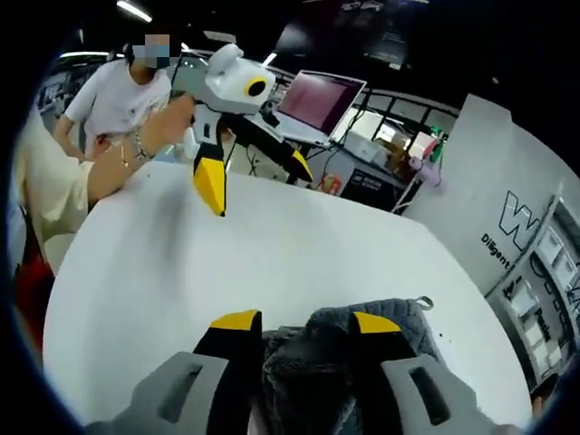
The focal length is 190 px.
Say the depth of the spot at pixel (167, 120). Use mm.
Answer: 177
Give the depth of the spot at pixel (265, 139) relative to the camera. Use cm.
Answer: 23.4
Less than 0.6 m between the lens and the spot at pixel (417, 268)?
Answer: yes
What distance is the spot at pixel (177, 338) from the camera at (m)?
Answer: 0.124
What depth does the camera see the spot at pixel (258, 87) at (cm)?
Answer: 17.0
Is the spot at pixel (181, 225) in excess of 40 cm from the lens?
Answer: no
